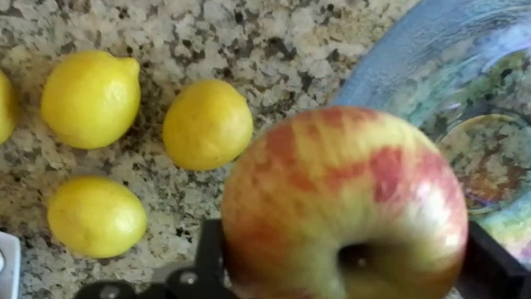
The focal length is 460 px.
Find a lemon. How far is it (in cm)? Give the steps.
Pixel: (92, 88)
Endpoints: (79, 147), (102, 51)
Size in pixels = sqrt((102 - 79)^2 + (147 - 51)^2) = 99 px
Real size: about 6.3 cm
Depth = focal length * real size / size in pixels = 460 * 6.3 / 99 = 29.3 cm
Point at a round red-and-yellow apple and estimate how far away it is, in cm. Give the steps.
Pixel: (344, 213)
Endpoints: (223, 226), (467, 220)
Size in pixels = sqrt((467 - 223)^2 + (226 - 220)^2) = 244 px
Real size: about 7.6 cm
Depth = focal length * real size / size in pixels = 460 * 7.6 / 244 = 14.3 cm
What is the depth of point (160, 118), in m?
0.34
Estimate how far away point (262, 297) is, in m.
0.14
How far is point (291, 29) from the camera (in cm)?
31.5
